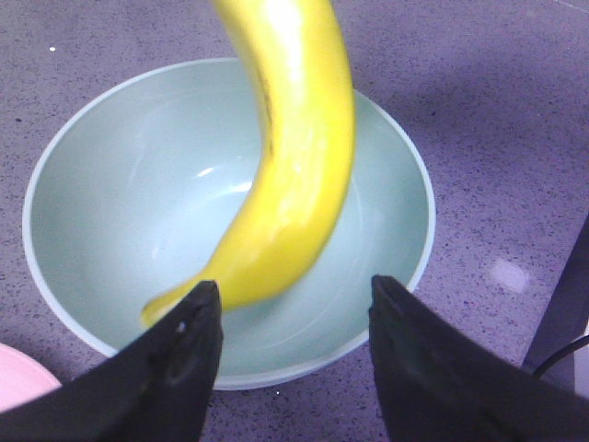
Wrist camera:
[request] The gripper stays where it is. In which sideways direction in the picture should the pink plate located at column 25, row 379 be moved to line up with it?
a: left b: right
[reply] b
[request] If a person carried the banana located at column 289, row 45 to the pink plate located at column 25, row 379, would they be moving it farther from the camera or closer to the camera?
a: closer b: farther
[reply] b
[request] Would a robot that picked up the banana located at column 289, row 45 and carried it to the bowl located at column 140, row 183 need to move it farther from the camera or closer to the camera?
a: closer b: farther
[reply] b
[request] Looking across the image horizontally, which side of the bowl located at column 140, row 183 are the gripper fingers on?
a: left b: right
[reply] b
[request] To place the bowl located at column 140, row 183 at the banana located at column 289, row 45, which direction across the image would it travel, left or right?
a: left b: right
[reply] b
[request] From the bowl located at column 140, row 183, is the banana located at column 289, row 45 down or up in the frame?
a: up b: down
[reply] a
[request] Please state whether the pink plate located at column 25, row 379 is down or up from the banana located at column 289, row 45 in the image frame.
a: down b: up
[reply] a
